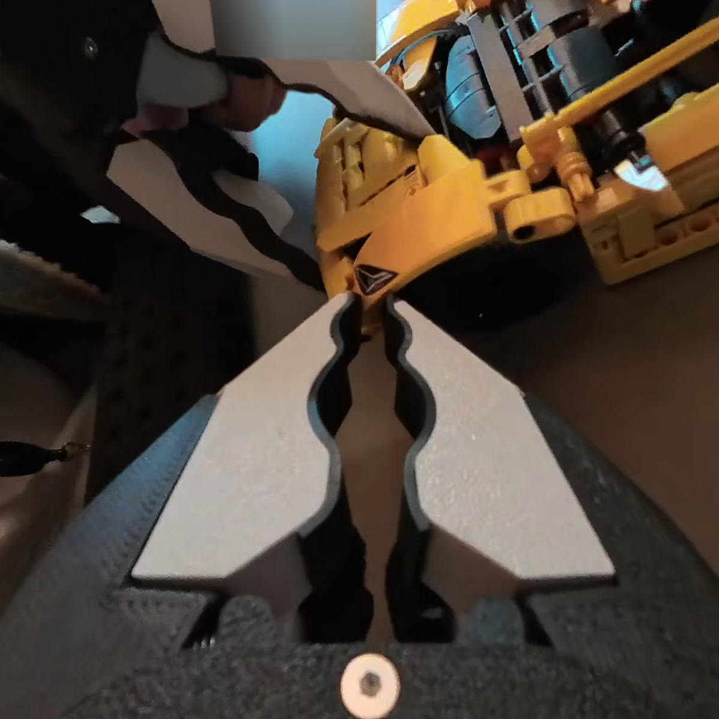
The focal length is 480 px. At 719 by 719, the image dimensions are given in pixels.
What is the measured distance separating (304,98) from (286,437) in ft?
0.936

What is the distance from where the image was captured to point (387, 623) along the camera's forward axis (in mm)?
152

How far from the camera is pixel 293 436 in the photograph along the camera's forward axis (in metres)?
0.087

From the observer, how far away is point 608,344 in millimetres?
143

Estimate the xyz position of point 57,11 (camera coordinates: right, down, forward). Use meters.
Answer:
(-0.099, -0.114, 0.162)

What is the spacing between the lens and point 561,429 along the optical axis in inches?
3.40

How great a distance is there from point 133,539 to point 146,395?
0.606ft

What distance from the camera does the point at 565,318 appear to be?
0.154 metres

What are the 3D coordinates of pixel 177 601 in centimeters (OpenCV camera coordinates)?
(-2.3, 3.1, 6.3)

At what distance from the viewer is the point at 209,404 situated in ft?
0.312

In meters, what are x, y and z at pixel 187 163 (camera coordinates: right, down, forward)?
(-0.063, -0.073, 0.181)

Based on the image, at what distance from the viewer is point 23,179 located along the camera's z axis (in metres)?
0.339

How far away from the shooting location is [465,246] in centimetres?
11.7

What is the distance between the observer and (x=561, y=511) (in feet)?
0.234
